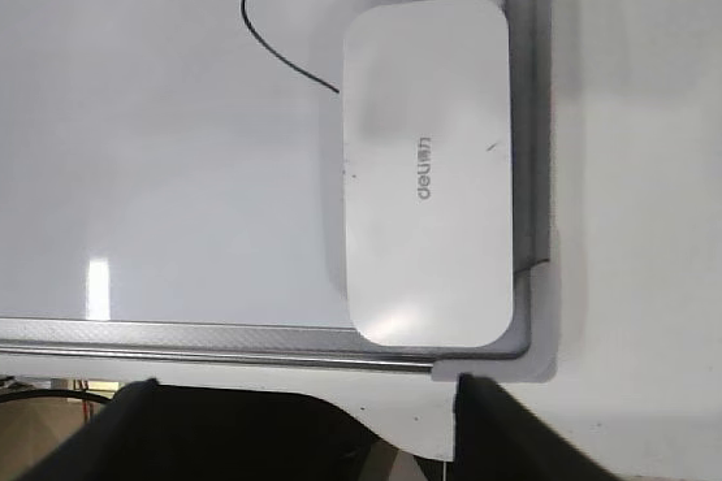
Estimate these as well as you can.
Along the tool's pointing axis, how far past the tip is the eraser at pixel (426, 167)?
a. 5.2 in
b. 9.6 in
a.

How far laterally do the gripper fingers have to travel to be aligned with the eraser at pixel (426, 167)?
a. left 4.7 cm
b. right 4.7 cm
b.

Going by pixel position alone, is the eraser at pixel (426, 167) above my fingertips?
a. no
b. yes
b.

